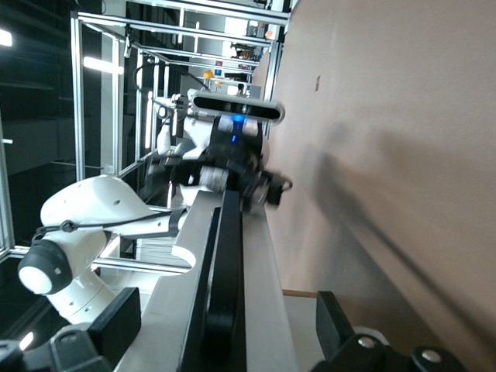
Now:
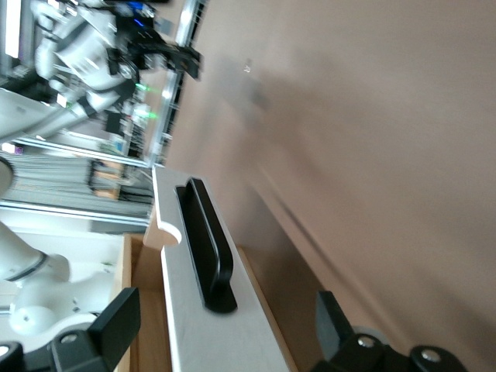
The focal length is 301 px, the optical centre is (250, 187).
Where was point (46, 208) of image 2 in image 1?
[155, 266]
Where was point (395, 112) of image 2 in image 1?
out of view
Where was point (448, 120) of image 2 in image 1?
out of view
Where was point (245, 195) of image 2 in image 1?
[327, 228]
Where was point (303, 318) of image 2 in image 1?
out of view
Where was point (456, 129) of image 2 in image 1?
out of view
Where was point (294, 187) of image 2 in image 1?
[384, 199]
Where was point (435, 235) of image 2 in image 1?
out of view
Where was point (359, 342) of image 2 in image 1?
on the gripper
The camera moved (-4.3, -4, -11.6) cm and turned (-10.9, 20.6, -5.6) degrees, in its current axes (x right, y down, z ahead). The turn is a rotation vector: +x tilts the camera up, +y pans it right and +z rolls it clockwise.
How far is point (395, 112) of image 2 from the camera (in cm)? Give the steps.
Same point in image 1: out of view, so can't triangulate
Depth by eye ~ 29.8 cm
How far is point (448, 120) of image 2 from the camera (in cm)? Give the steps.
Same point in image 1: out of view, so can't triangulate
Depth by eye ~ 24.8 cm
